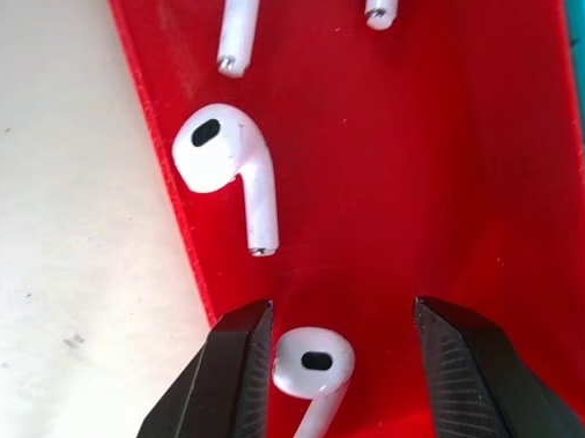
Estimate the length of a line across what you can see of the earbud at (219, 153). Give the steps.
Actual size ≈ 2.7 cm
Opposite edges: (187, 119), (276, 213)
Size in the image = √((276 - 187)² + (213 - 119)²) = 129 px
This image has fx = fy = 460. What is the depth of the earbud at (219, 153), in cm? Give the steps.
Depth = focal length × actual size / size in the image = 460 × 2.7 / 129 = 9.6 cm
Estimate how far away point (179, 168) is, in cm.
9.5
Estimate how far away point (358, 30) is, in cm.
11.3
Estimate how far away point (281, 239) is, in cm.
11.4
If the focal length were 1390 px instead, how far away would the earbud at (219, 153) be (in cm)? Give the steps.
Depth = focal length × actual size / size in the image = 1390 × 2.7 / 129 = 29.1 cm
